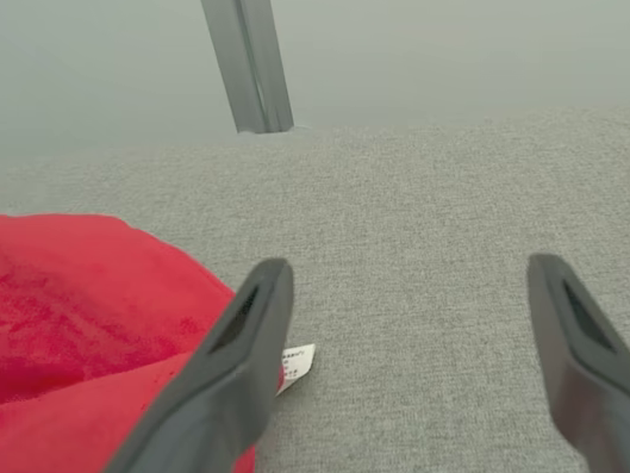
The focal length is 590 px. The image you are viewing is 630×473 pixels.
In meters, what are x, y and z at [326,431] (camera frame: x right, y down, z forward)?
(0.005, 0.070, 0.212)

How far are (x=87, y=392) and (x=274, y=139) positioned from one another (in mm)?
273

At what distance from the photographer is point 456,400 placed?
0.212m

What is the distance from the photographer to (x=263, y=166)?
0.391m

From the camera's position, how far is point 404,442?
202 millimetres

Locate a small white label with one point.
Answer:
[297,362]

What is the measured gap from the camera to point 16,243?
0.239 metres

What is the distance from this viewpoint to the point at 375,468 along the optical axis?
0.648ft

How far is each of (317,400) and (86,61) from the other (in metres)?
0.639

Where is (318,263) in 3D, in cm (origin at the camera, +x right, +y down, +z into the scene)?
(0.2, 1.3, 28.8)

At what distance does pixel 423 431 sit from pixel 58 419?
117 millimetres

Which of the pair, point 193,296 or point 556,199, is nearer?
point 193,296

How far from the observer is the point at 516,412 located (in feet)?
0.668

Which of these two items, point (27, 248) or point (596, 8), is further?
point (596, 8)

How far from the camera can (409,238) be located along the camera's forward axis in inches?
11.56

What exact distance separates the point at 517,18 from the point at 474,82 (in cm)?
8.8

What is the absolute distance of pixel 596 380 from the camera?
77 millimetres

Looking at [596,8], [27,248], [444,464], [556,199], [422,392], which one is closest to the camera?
[444,464]
